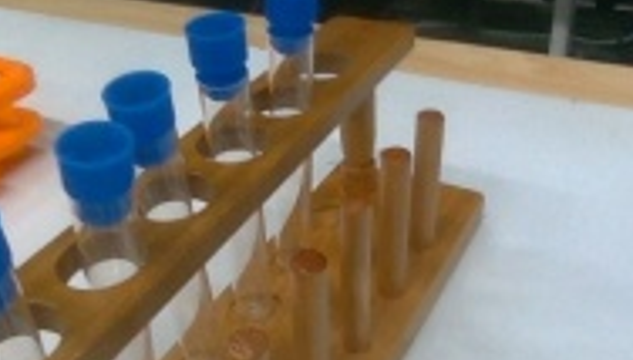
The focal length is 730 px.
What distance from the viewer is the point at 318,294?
190 mm

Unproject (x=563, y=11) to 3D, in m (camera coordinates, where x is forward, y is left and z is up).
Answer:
(1.690, -0.554, 0.380)

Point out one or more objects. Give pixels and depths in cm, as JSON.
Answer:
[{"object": "wooden rack", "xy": [244, 344], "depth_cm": 16.5}]

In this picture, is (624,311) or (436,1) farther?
(436,1)

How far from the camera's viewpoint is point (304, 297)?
0.622ft

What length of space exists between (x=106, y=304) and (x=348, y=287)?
8.6 cm

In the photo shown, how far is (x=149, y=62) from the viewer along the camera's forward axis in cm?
48.8

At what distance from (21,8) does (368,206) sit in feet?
1.79

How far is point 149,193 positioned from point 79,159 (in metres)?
0.03

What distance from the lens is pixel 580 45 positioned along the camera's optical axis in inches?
74.76

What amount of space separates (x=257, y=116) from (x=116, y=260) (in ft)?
0.27

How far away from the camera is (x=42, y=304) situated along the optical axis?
0.534 ft

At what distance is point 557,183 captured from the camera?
34.4 centimetres

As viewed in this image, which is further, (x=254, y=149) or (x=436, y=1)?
(x=436, y=1)

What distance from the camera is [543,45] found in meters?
1.92

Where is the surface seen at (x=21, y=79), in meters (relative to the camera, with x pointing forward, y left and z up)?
(0.363, 0.150, 0.051)

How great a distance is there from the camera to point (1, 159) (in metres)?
0.36

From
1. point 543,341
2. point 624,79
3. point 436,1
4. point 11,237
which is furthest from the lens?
point 436,1
